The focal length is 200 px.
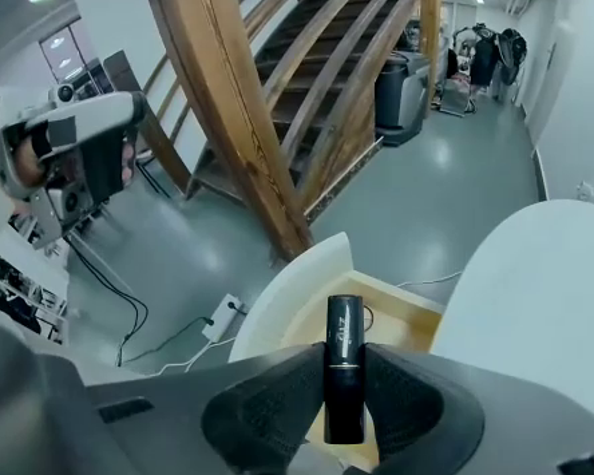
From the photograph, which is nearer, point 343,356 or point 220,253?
point 343,356

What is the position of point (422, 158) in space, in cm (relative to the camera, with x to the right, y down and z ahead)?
(93.7, -63.5, 131.3)

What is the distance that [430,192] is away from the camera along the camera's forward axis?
43.74 inches

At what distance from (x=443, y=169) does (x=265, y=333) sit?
1592mm

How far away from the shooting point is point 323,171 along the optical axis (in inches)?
44.23

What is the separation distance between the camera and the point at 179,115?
1.482 metres

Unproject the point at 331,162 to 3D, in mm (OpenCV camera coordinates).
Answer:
(186, -440, 1136)

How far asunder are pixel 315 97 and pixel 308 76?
2.429ft

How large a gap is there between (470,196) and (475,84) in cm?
213.4

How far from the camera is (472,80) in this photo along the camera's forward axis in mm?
1588

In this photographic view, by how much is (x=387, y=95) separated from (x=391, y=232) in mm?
1021

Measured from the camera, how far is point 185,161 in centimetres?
170.5

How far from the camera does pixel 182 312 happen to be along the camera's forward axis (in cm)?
110.7

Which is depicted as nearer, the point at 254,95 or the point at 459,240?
the point at 254,95

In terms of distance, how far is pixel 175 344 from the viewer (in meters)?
0.995

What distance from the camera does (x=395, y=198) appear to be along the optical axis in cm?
116.0

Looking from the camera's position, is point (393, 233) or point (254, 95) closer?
point (254, 95)

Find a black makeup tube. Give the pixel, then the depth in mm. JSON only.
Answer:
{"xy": [343, 364], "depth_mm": 96}

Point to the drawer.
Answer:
(392, 309)
